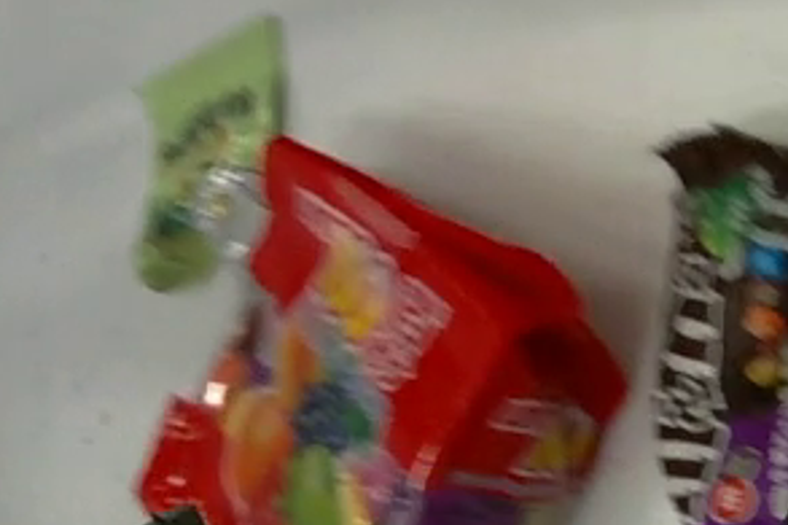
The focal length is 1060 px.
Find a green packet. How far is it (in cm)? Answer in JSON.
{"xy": [213, 106], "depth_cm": 41.0}
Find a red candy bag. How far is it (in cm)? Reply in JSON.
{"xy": [383, 453], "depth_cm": 27.3}
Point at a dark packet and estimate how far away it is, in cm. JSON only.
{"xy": [759, 354], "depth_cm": 24.4}
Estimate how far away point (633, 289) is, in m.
0.29
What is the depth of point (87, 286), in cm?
49.3
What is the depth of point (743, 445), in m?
0.25
